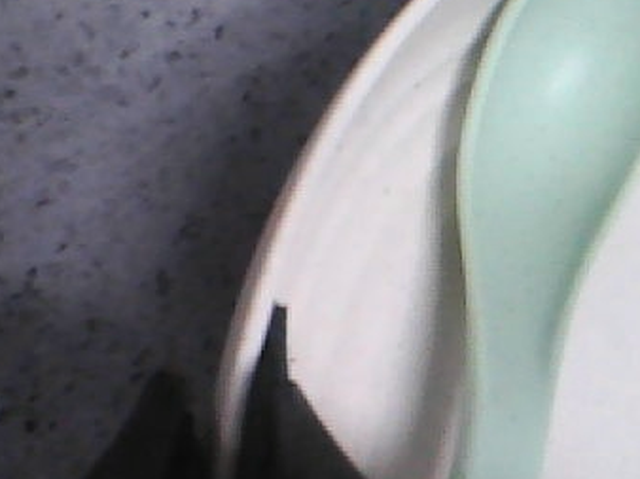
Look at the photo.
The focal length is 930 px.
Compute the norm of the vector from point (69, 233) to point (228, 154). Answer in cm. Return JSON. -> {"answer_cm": 3.2}
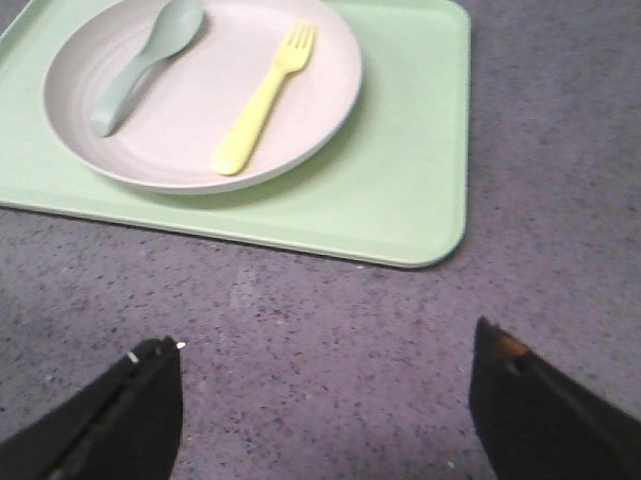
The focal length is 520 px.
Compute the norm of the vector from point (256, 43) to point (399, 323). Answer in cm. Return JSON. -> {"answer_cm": 26.8}
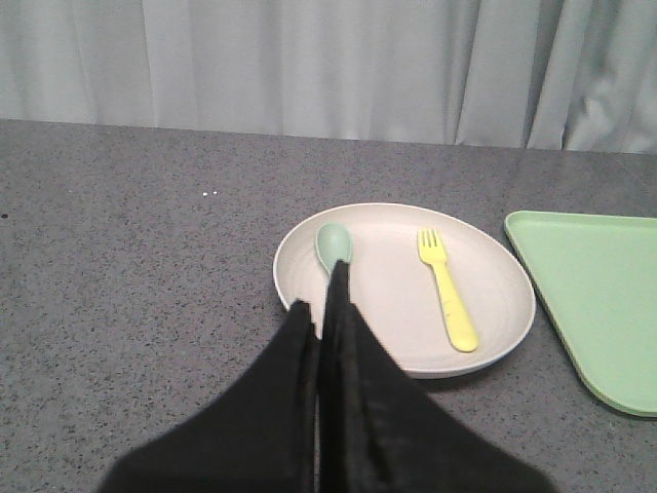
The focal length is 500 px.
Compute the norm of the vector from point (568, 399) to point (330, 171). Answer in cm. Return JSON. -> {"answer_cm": 38.6}
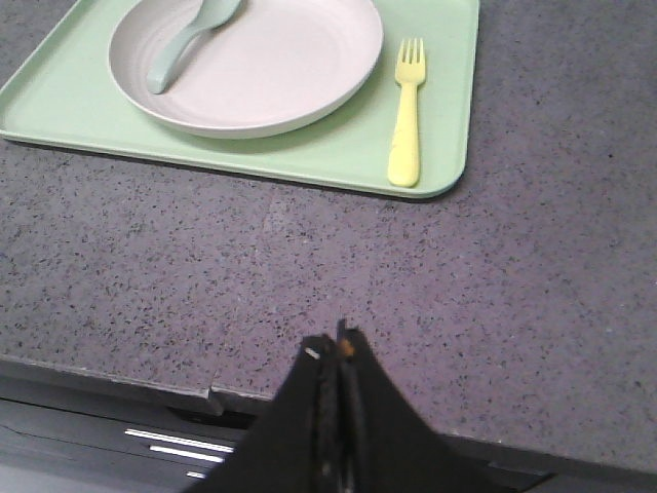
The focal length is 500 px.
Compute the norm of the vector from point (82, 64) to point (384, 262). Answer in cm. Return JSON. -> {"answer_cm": 33.0}
